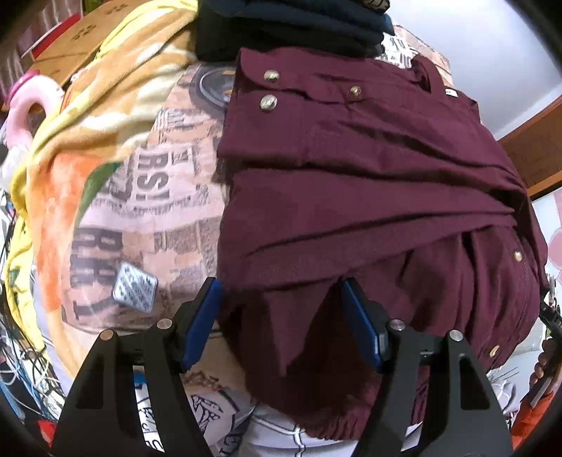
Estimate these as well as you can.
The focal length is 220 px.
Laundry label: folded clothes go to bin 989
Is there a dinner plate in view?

No, there isn't.

The maroon garment at x=369, y=196 is how far from the camera, in centimetres? A rough figure will do.

13cm

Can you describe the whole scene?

A maroon garment with small round metal fasteners lies folded and rumpled on a colourful patterned cloth. A dark item sits at the top edge, and the black fingers of a gripper reach in from the bottom.

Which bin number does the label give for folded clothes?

Bin 989

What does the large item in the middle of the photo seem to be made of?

It seems to be made of soft, woven fabric.

